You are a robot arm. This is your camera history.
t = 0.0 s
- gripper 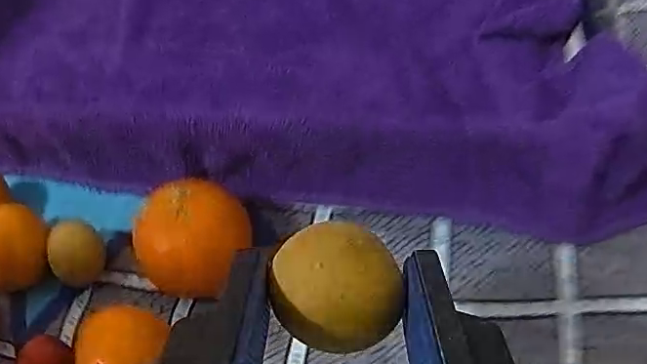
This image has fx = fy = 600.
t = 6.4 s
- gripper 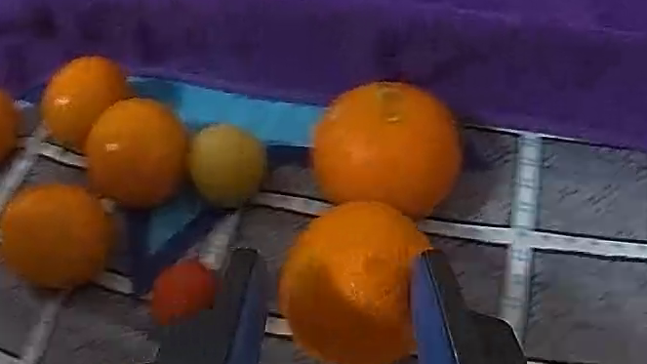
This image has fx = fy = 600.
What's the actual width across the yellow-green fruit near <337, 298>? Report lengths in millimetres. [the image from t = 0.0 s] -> I'd put it at 25 mm.
